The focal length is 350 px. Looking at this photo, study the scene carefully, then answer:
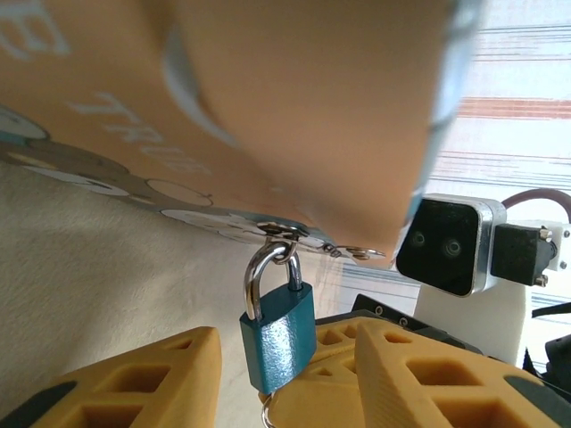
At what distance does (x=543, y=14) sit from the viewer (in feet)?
1.696

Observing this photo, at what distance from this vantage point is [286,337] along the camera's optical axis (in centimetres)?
10.0

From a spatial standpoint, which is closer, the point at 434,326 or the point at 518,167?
the point at 434,326

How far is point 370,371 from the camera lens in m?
0.079

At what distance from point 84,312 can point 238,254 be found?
0.301ft

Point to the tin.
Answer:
(268,108)

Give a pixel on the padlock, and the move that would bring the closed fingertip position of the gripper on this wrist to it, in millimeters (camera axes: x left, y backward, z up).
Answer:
(277,336), offset (2, -4, -1)

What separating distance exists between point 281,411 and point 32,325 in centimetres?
7.3

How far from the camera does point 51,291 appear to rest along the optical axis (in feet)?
0.257

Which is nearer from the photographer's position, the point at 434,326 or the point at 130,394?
the point at 130,394

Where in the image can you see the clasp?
(283, 234)

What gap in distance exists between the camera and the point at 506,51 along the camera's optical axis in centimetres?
53.6

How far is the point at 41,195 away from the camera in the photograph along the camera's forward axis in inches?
2.90

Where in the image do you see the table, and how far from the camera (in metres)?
(98, 276), 0.091 metres

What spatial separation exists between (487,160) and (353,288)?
0.314 meters

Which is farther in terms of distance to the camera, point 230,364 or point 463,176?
point 463,176

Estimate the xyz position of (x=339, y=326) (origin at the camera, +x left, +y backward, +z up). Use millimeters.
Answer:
(-24, -144, -48)

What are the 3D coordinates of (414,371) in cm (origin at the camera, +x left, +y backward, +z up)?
(-2.7, -7.1, -3.3)

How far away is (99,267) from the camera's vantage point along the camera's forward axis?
0.298 feet

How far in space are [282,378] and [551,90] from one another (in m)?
0.634

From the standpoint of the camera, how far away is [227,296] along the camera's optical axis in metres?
0.169
